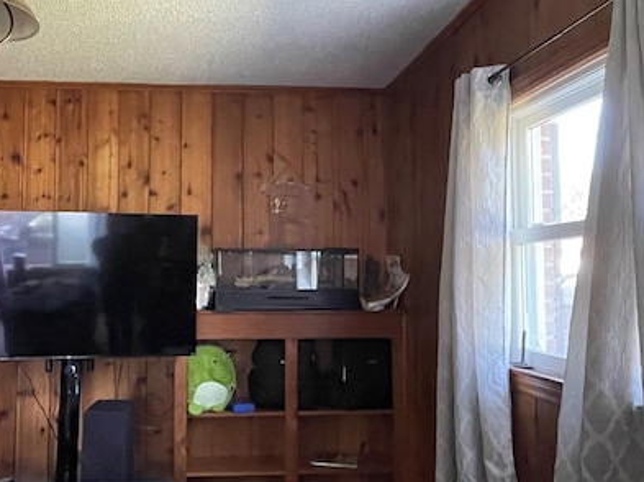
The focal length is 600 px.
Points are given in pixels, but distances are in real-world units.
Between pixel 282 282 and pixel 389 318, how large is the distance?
0.59 m

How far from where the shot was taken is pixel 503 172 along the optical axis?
2172mm

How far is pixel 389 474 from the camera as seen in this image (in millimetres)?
3299

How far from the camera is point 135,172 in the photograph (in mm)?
3249

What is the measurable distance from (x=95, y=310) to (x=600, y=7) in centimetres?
220

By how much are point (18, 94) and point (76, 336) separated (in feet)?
4.89

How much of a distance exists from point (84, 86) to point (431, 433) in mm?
2563

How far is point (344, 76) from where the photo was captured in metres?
3.26

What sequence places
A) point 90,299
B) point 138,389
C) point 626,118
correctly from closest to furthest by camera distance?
point 626,118 < point 90,299 < point 138,389

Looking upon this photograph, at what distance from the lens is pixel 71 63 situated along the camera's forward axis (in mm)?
2876

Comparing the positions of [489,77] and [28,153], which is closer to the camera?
[489,77]

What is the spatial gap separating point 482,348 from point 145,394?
6.12 feet

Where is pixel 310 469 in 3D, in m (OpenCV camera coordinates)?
(-0.07, 1.18, 3.08)

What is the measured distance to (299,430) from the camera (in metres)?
3.21

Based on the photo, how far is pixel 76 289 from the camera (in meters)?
2.60

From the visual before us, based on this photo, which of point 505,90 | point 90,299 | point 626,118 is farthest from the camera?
point 90,299

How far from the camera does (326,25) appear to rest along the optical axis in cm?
258

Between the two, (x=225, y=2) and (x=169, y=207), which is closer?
(x=225, y=2)

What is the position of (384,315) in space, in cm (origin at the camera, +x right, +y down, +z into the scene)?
(31, 38, 312)

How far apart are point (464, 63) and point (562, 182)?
2.41 ft

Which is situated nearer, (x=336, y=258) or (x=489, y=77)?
(x=489, y=77)

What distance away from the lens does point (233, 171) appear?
3365mm

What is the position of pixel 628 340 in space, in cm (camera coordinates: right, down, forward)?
(72, 24, 151)
